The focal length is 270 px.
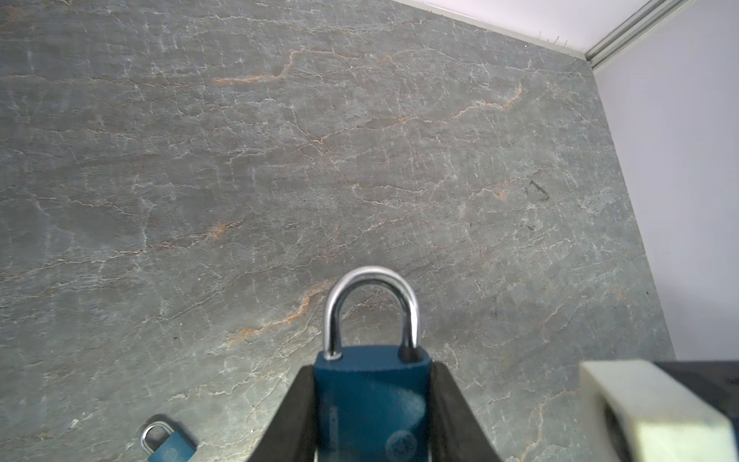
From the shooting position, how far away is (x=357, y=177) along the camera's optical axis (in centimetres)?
34.5

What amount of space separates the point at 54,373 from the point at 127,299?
0.217 ft

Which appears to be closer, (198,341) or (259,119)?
(198,341)

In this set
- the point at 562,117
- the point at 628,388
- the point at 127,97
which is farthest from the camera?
the point at 562,117

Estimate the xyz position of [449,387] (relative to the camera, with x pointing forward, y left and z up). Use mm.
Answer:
(80, -23, -42)

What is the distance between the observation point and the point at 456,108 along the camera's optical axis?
1.399 feet

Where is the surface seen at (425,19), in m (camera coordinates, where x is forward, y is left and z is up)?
(0.450, -0.091, 0.327)

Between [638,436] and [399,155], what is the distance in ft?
1.099

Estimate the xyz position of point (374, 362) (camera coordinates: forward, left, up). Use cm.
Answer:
(8.8, -0.2, -3.9)

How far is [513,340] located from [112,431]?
1.382 ft

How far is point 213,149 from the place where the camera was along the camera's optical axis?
0.297m

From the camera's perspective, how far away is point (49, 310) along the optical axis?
227 mm

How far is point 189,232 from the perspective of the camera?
272 mm

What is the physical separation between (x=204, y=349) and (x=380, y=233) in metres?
0.211

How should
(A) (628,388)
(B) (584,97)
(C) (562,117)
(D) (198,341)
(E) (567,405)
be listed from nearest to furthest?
1. (A) (628,388)
2. (D) (198,341)
3. (E) (567,405)
4. (C) (562,117)
5. (B) (584,97)

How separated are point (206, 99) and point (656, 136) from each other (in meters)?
0.736

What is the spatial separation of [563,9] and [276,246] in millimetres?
657

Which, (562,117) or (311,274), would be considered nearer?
(311,274)

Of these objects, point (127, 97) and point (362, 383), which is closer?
point (362, 383)

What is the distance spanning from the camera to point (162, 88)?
0.963ft

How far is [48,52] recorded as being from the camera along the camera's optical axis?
267mm

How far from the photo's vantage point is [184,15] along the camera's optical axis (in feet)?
1.051

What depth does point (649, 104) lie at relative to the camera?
516 millimetres
